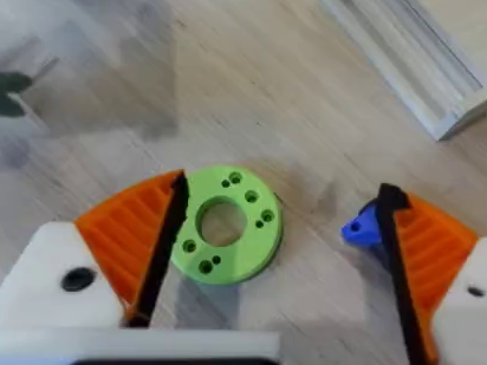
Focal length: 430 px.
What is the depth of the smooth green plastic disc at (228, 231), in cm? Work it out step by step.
Physical size ~ 8.6 cm
Edge pixels: (219, 284), (241, 168)
Size in the image = sqrt((241 - 219)**2 + (284 - 168)**2) = 118 px
Distance = focal length * physical size / size in the image = 430 * 8.6 / 118 = 31.3 cm
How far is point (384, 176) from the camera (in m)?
0.353
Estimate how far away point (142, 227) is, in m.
0.172
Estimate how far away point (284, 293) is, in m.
0.319
